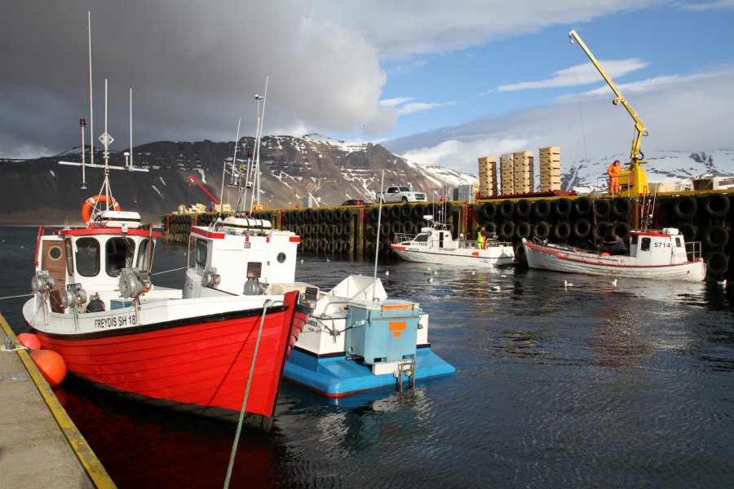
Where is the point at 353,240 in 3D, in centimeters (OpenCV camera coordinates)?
(-129, -43, 5222)

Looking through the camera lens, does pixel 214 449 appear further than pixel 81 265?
No

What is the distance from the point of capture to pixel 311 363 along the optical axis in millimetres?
10742

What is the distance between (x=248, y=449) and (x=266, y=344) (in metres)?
1.58

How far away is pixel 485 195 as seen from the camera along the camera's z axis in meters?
46.4

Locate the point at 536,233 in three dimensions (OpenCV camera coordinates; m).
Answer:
(11.57, -0.75, 37.16)

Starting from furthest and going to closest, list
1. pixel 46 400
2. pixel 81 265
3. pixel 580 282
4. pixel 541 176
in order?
pixel 541 176 → pixel 580 282 → pixel 81 265 → pixel 46 400

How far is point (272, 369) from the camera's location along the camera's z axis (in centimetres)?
845

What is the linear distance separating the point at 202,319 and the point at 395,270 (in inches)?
1103

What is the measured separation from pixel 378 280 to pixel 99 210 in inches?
288

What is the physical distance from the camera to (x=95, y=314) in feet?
31.7

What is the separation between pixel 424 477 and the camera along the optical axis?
745 cm

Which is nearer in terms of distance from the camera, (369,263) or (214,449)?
(214,449)

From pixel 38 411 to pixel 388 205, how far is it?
1696 inches

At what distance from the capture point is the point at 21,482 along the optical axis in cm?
545

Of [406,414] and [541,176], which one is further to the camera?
[541,176]

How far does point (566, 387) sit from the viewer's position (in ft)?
37.5

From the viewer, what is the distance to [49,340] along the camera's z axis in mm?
11133

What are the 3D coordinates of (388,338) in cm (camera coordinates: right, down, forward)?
(41, 178, 1027)

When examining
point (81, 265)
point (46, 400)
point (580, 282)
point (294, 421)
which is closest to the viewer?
point (46, 400)

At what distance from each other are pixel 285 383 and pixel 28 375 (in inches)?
176

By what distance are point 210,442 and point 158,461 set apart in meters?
0.81

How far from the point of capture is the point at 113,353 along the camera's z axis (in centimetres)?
929
